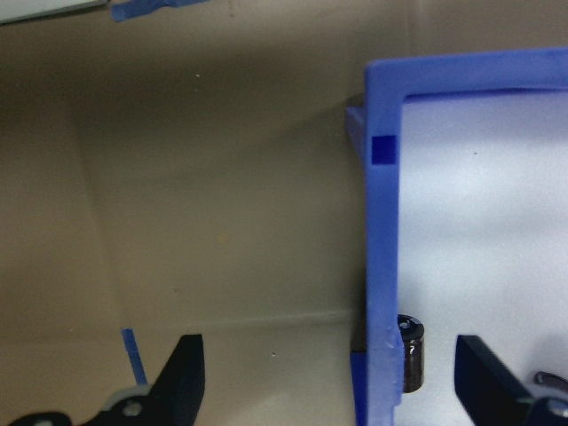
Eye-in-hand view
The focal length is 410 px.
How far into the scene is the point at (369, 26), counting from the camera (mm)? 257 mm
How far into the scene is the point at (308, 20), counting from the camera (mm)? 260 mm
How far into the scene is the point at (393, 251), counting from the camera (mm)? 154 mm
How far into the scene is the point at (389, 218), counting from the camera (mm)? 150 mm
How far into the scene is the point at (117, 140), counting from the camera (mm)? 293 mm
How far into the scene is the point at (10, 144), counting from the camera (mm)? 300 mm
